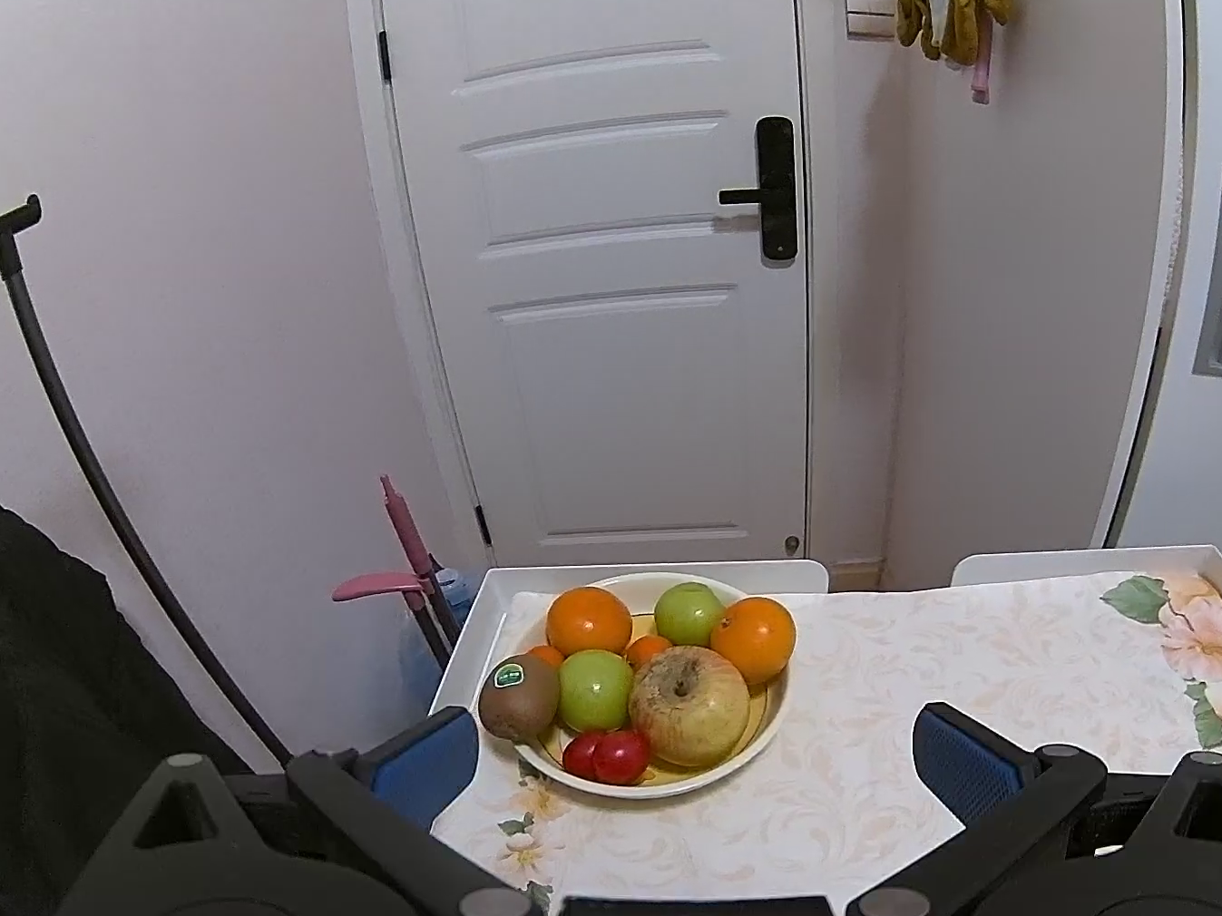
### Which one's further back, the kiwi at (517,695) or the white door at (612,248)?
the white door

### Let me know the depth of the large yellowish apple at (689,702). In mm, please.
382 mm

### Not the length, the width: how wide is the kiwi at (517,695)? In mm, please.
46 mm

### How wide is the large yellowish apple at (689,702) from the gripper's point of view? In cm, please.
7.1 cm

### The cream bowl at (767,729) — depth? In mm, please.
398 mm

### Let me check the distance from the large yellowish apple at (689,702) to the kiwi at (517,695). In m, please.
0.100 m

